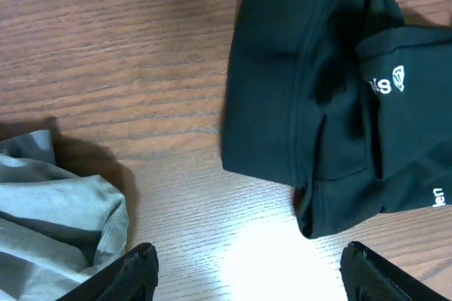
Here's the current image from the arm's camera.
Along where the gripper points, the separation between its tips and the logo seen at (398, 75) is 0.126 m.
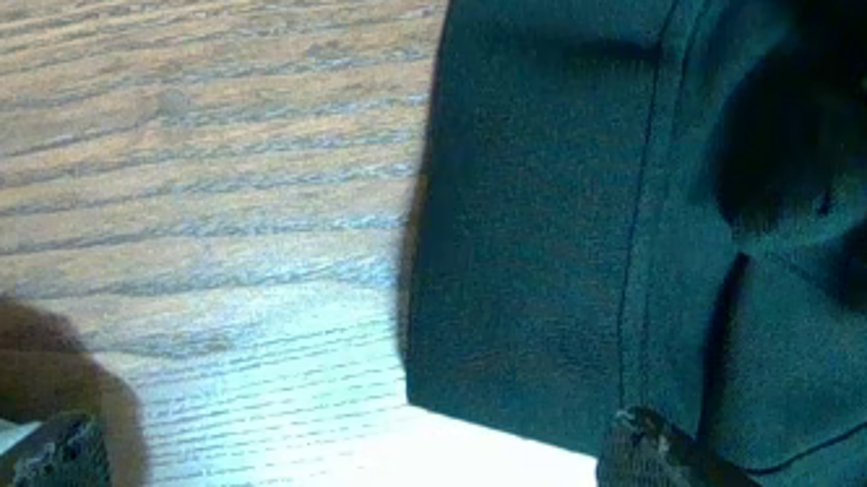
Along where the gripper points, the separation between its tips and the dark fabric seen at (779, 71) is 0.143 m.
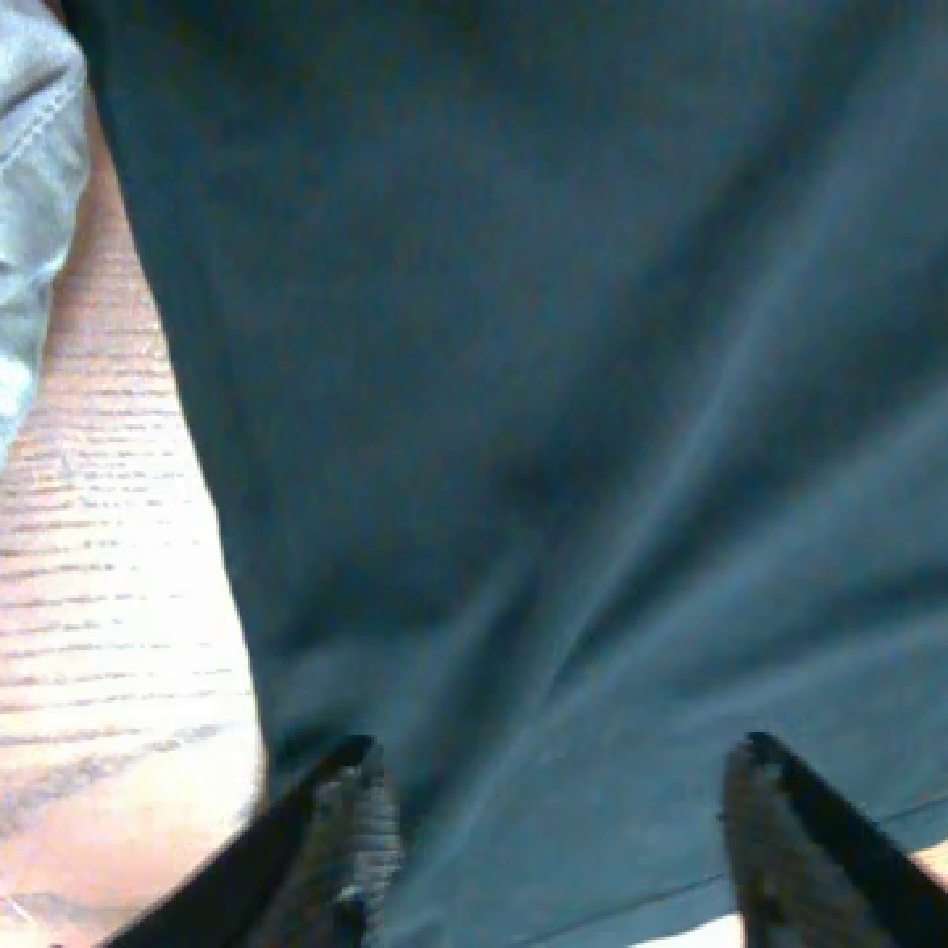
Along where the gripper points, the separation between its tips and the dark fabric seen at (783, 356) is 0.147 m.
